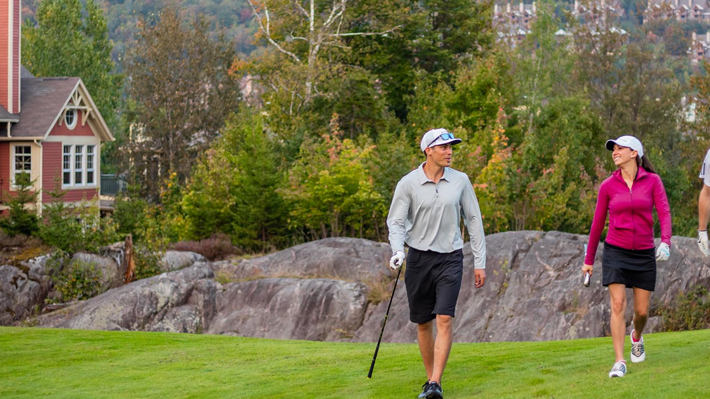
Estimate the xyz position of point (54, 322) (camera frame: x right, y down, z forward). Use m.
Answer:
(-6.72, 2.74, 22.67)

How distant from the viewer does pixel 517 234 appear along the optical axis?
73.4ft

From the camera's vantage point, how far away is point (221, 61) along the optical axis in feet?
219

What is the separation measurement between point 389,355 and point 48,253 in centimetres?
1803

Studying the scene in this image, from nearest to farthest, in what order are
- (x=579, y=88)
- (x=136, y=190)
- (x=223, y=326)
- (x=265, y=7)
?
(x=223, y=326) < (x=265, y=7) < (x=136, y=190) < (x=579, y=88)

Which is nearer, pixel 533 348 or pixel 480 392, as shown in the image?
pixel 480 392

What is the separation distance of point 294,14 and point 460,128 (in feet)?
38.6

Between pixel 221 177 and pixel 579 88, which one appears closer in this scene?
pixel 221 177

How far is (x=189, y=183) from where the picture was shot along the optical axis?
116 ft

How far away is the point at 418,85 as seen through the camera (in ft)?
132

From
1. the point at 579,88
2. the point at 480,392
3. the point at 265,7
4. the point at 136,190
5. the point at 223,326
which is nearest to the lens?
the point at 480,392

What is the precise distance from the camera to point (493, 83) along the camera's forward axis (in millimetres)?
37161

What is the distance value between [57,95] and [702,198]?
41.3 meters

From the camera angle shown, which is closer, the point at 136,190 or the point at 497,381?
the point at 497,381

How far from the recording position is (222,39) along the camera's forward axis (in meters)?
68.0

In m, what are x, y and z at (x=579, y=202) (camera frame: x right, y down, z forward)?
(7.79, 0.09, 34.35)

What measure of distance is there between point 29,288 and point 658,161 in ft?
101

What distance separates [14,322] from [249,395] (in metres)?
16.9

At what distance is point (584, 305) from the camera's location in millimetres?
19626

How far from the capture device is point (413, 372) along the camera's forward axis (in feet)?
36.0

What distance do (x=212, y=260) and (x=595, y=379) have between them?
21852mm

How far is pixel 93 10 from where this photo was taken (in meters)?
74.0

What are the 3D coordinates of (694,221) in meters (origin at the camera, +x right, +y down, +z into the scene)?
(16.58, 1.07, 48.26)
